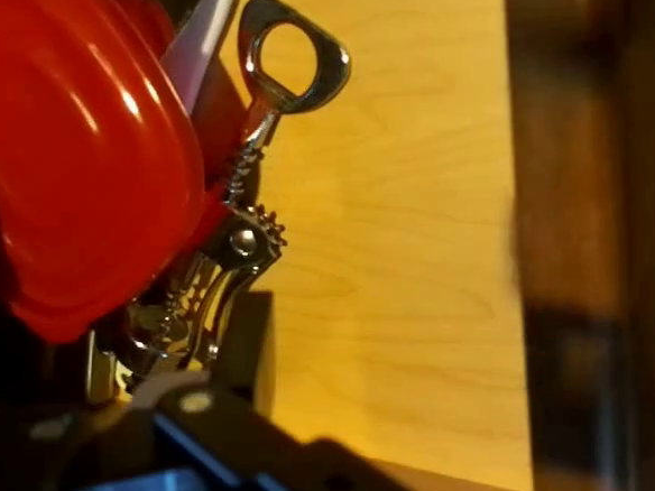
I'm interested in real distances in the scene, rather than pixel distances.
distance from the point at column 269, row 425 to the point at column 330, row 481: 20 millimetres
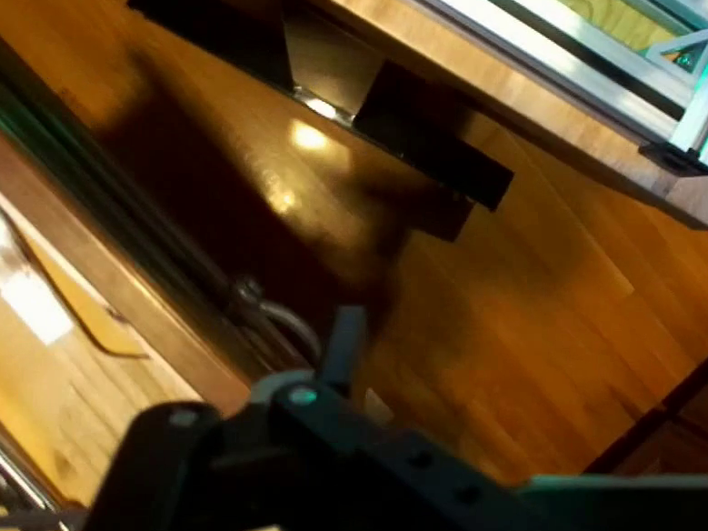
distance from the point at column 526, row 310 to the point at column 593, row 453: 300 millimetres
